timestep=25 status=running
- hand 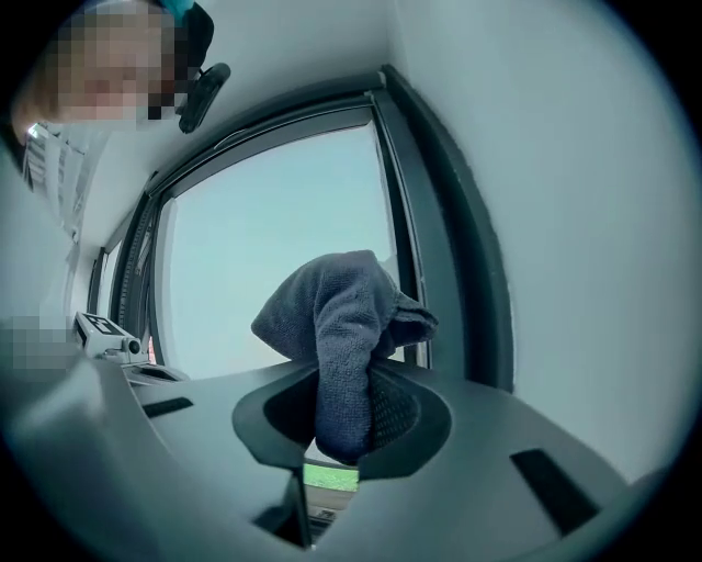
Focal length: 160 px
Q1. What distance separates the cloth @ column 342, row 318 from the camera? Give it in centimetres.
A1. 8.5

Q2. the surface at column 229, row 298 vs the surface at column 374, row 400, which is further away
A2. surface at column 229, row 298

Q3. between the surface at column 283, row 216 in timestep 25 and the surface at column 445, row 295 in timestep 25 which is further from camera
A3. surface at column 283, row 216 in timestep 25

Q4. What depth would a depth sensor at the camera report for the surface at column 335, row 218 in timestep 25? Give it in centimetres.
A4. 34.1

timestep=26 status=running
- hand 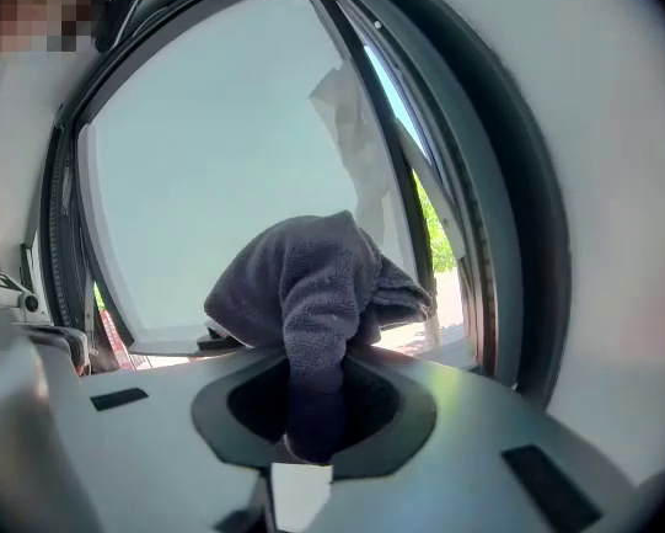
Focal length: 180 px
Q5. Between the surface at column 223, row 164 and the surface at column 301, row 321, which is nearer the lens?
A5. surface at column 301, row 321

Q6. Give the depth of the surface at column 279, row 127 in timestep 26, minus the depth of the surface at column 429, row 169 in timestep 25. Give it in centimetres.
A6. 10.8

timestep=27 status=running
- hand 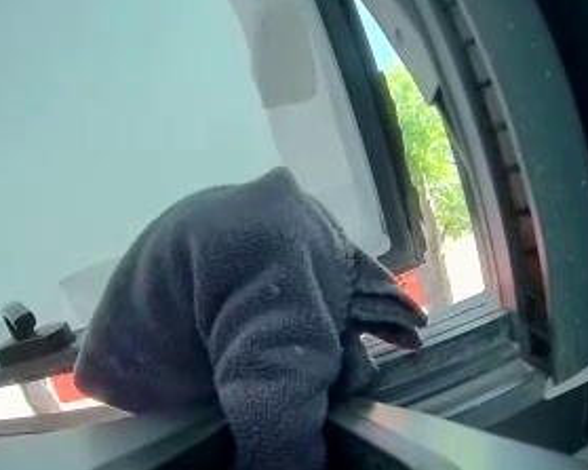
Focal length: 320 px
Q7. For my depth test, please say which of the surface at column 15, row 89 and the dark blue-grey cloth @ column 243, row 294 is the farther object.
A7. surface at column 15, row 89

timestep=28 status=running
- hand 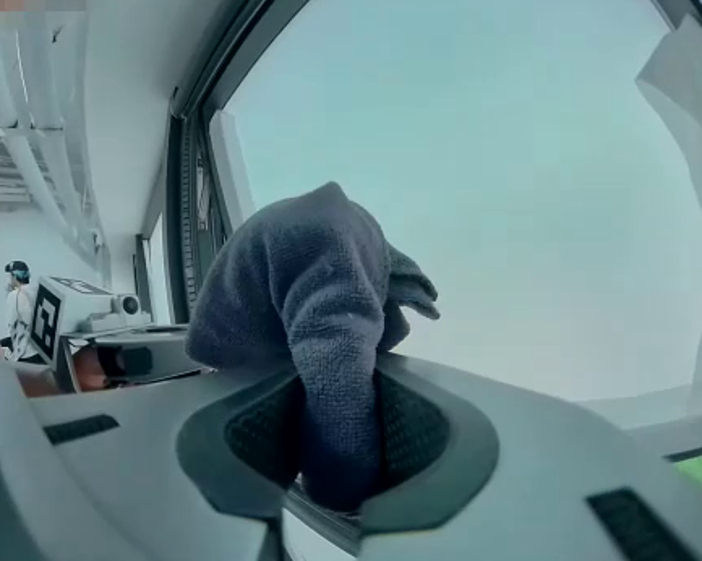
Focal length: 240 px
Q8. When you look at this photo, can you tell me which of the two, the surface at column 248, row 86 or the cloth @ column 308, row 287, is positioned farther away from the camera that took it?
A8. surface at column 248, row 86

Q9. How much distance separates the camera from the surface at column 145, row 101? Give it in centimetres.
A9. 40.6

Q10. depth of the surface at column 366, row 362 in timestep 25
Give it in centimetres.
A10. 8.0

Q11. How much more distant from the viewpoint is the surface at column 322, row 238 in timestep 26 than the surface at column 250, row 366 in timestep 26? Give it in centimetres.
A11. 2.4

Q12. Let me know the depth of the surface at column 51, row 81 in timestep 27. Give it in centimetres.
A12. 25.3

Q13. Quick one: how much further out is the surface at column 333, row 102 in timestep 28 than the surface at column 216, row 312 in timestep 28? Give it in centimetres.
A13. 21.3

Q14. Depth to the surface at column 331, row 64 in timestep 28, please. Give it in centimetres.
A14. 29.9

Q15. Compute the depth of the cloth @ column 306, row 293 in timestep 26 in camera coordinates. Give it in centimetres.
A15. 8.5

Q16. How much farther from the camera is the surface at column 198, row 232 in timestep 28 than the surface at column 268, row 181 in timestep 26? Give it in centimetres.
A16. 17.2

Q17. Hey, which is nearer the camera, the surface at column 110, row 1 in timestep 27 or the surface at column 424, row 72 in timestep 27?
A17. surface at column 424, row 72 in timestep 27

